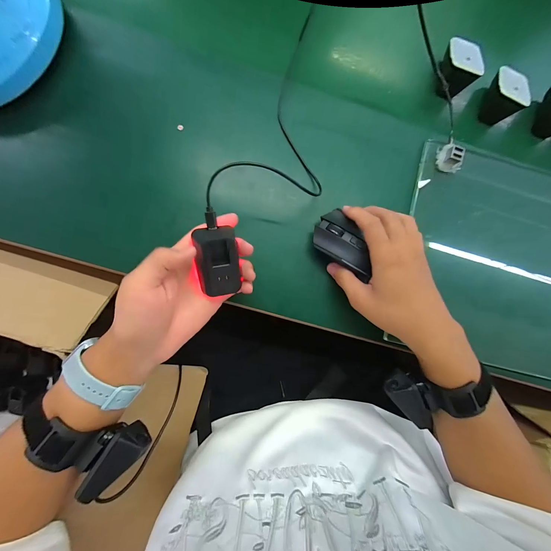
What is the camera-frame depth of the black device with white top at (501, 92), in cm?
36.2
